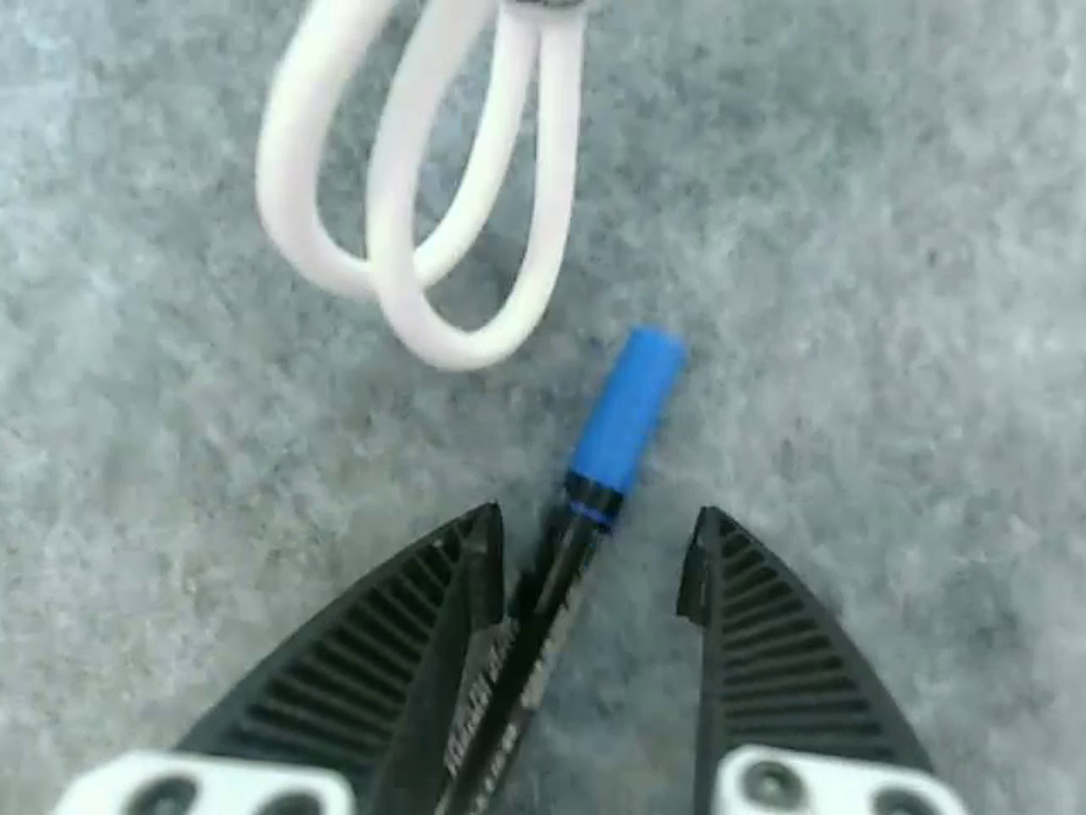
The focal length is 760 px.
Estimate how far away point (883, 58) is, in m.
0.14
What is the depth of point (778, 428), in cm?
13.2
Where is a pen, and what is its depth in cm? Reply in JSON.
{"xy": [552, 595], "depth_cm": 12.1}
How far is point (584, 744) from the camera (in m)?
0.12
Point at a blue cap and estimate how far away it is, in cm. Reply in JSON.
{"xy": [623, 413], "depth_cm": 12.4}
